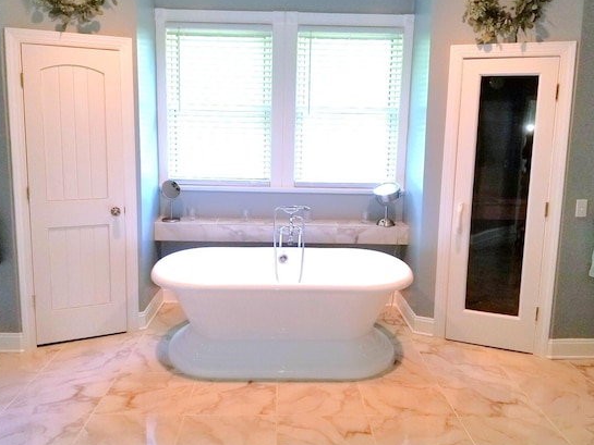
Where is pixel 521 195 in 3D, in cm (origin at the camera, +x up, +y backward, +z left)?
(18, -311, -150)

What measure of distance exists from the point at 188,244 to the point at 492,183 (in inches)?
95.2

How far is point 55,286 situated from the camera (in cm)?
316

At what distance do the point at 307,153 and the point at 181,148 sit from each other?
104 centimetres

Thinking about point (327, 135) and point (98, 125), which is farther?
point (327, 135)

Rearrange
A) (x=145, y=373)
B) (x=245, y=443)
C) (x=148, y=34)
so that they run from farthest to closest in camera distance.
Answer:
(x=148, y=34) > (x=145, y=373) > (x=245, y=443)

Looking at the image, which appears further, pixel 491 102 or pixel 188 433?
pixel 491 102

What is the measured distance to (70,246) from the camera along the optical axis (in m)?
3.15

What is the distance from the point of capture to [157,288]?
12.6 ft

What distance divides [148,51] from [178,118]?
56 cm

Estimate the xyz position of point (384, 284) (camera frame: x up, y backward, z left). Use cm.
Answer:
(-36, -269, -50)

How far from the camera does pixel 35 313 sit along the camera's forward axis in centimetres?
312

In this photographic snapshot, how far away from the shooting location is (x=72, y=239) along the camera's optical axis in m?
3.15

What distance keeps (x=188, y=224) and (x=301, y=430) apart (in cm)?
192

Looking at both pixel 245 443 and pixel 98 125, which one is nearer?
pixel 245 443

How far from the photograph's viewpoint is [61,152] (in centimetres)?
303

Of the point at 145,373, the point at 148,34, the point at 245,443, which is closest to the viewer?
the point at 245,443

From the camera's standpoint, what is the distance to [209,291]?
2.66 metres

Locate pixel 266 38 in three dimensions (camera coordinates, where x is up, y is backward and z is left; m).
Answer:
(1.47, -3.68, 0.24)

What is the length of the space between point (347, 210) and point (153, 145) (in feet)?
5.42

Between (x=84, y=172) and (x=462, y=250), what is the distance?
104 inches

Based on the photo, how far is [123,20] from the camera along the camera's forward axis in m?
3.03

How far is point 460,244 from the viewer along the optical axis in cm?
324
